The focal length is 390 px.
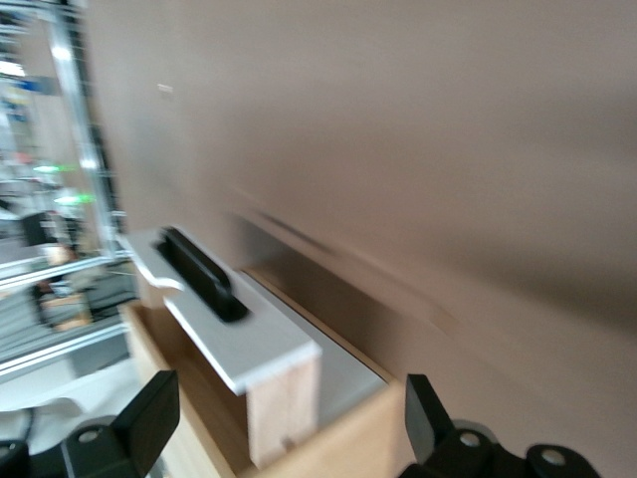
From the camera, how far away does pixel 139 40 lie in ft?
2.682

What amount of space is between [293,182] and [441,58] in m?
0.249

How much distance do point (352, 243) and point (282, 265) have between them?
17.2cm

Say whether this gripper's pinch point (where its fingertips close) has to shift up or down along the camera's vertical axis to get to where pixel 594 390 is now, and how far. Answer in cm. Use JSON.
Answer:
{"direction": "down", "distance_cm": 4.5}

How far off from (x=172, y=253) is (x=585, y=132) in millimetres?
388

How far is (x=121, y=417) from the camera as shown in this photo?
4.58 inches

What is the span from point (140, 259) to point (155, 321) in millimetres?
132

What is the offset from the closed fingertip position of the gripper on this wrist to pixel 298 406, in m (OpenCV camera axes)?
(-0.009, 0.082, 0.164)

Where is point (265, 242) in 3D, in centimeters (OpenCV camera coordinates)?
(-8.6, 0.3, 59.7)

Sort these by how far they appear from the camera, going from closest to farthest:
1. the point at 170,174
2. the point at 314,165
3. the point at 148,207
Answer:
the point at 314,165, the point at 170,174, the point at 148,207

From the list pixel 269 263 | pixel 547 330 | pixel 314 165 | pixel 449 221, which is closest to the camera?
pixel 547 330

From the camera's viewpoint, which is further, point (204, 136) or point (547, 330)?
point (204, 136)

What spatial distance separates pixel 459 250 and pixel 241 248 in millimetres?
429

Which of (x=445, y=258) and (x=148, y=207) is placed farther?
(x=148, y=207)

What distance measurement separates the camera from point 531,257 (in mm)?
277

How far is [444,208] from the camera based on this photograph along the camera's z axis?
1.069 feet

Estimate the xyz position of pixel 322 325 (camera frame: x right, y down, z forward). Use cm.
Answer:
(0.3, 11.1, 50.8)

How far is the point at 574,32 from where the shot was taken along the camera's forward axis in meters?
0.224

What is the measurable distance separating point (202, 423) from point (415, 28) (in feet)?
1.304

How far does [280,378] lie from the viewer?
299 millimetres

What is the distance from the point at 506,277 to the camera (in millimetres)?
297

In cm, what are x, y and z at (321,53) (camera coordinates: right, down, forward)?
(0.1, -19.3, 39.4)

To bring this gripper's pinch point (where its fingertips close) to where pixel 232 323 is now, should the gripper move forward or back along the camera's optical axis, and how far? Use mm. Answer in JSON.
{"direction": "forward", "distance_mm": 155}

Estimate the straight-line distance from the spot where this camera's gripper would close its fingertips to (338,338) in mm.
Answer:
331

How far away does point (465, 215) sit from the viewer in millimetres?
311

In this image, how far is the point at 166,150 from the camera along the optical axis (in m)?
0.858
